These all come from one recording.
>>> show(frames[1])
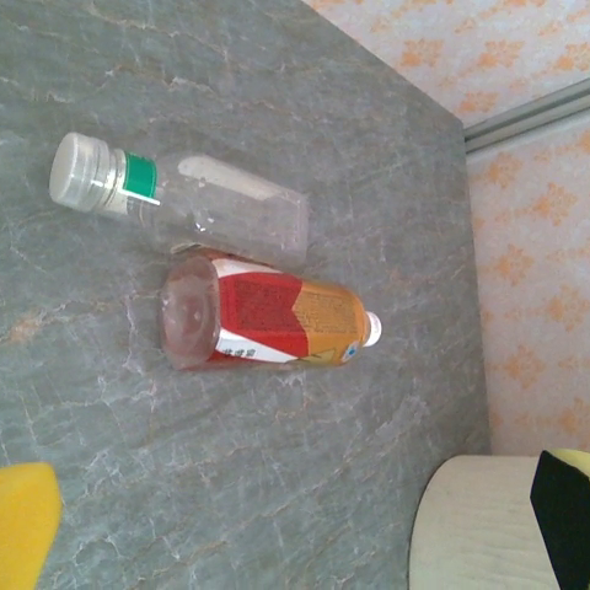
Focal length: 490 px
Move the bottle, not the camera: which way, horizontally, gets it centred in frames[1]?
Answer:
right
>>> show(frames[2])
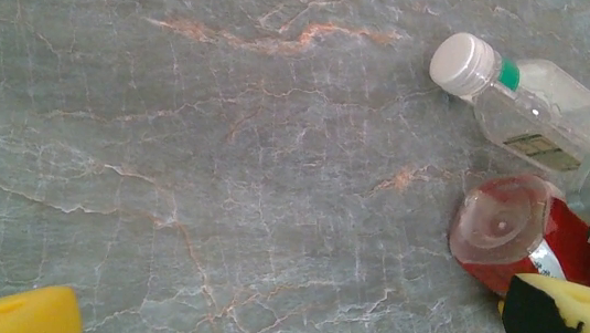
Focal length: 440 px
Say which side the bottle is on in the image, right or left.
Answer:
right
